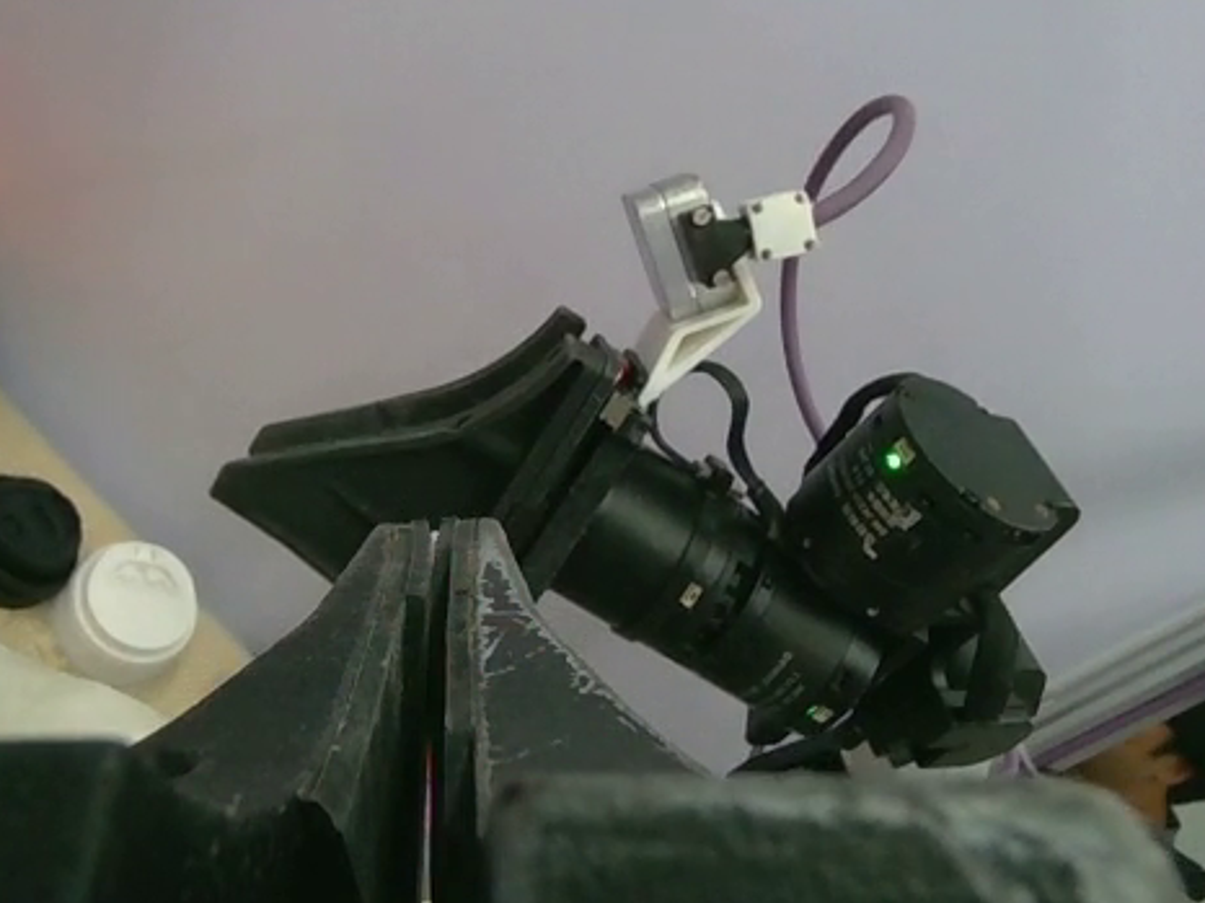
**Question:** Depth estimate for the black plastic lid at x=6, y=531, please. Report lengths in centimetres.
**Answer:** Approximately 71.2 centimetres.

**Question:** What's the grasp width for the white lid at x=138, y=583? Report lengths in centimetres.
**Answer:** Approximately 7.8 centimetres.

